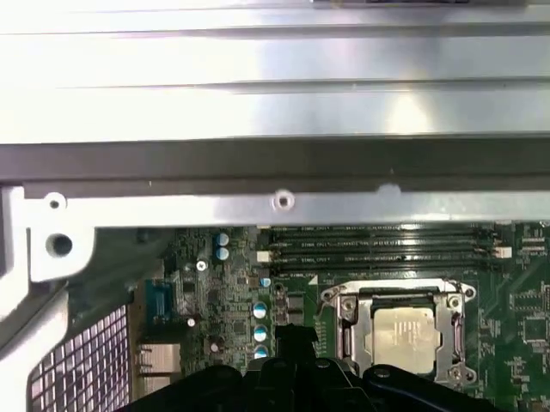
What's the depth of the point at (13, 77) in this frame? 0.233 m
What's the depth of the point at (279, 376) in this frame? 0.104 m
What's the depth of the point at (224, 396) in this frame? 0.098 m
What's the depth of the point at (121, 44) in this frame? 0.238 m
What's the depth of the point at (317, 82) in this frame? 0.249 m
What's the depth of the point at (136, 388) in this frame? 0.194 m
